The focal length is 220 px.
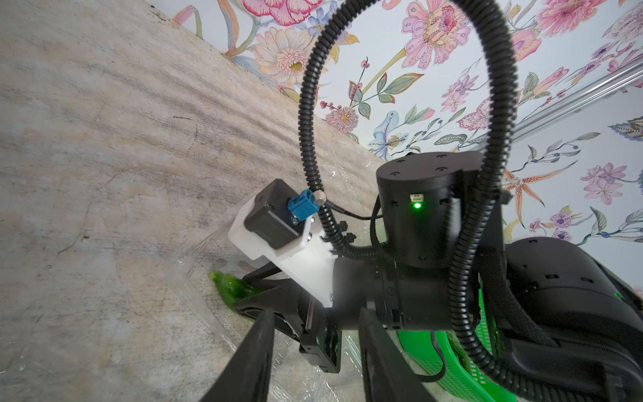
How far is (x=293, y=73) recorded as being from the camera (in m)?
0.448

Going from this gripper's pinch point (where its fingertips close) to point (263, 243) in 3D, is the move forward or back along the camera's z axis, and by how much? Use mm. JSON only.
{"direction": "forward", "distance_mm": 57}

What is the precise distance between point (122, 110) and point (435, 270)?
1.089 feet

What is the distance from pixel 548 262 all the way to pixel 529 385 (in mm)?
71

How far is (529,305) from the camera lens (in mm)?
136

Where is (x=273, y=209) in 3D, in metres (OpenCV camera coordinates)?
(-0.029, 0.008, 0.145)

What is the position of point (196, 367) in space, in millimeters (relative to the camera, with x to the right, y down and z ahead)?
(-106, 140, 196)

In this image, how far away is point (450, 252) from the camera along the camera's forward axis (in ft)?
0.436

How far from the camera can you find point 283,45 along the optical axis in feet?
1.316

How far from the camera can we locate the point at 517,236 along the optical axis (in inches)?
25.67

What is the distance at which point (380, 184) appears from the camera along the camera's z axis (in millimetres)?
142

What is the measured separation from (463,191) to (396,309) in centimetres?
8.7

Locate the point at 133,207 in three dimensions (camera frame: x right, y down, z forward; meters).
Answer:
(-0.176, 0.010, 0.213)

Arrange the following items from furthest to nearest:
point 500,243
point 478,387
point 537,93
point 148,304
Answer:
1. point 537,93
2. point 478,387
3. point 148,304
4. point 500,243

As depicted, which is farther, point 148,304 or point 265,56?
point 265,56

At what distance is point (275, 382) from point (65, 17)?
426mm

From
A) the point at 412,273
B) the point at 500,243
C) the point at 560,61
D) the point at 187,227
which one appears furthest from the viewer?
the point at 560,61

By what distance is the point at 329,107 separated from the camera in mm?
530

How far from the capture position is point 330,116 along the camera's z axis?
554 millimetres

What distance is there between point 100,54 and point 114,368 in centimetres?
29.5

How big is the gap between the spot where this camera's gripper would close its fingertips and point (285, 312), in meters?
0.090

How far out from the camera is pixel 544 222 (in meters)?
0.620

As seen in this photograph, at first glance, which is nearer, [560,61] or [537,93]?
[560,61]

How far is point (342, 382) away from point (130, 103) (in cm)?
40.4

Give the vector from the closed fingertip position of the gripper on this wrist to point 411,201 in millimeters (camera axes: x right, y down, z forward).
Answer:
(52, -48, 31)

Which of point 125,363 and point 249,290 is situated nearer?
point 125,363

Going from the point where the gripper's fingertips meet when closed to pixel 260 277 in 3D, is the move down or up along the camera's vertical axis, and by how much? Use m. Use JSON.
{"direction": "down", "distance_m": 0.025}
